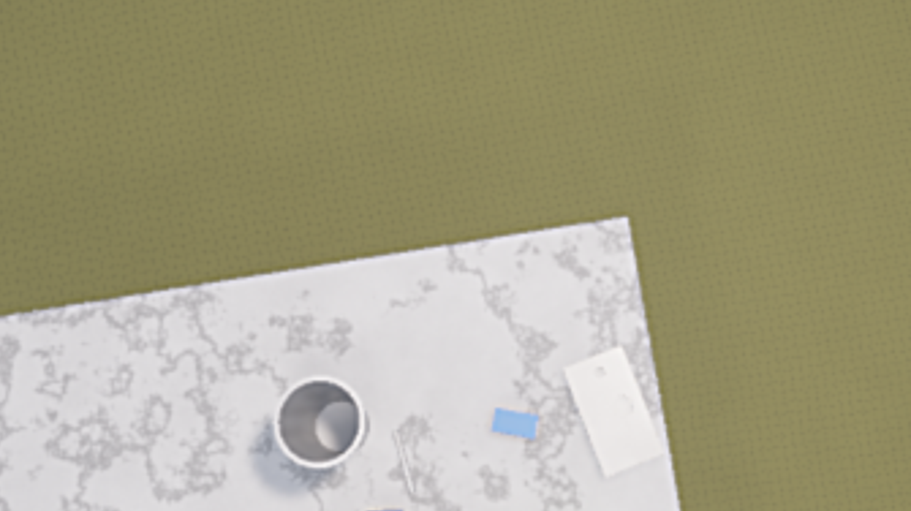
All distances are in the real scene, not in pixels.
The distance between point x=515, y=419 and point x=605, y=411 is 7.3 cm.
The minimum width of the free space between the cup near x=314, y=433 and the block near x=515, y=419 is 9.8 cm.
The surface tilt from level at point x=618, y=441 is 0°.
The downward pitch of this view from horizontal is 80°.
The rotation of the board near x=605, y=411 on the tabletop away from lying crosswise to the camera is 69°.
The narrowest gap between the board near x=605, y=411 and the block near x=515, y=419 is 3.2 cm.
